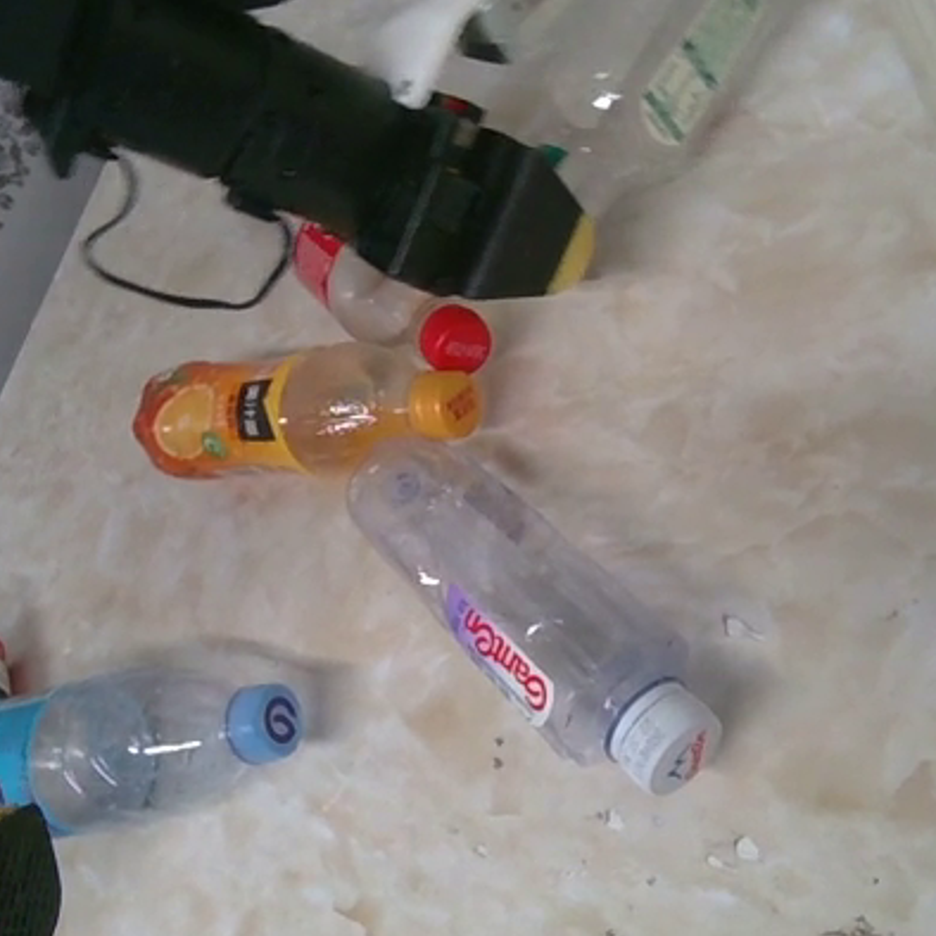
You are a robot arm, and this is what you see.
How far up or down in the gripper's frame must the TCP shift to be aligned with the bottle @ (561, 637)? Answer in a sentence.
In the tool frame, the vertical correction needed to align with the bottle @ (561, 637) is 10.2 centimetres down.

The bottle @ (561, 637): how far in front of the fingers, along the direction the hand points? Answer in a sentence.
In the gripper's forward direction, the gap from the tips to the bottle @ (561, 637) measures 18.9 centimetres.

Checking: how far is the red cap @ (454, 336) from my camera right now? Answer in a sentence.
The red cap @ (454, 336) appears at a camera distance of 40.5 centimetres.

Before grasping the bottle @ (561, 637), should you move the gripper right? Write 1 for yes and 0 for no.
1

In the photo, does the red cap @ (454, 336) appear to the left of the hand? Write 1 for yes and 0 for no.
1

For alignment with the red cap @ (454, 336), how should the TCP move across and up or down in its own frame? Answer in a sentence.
Aligning the claw with the red cap @ (454, 336) in the end effector's frame takes 2.2 centimetres left and 4.0 centimetres down.

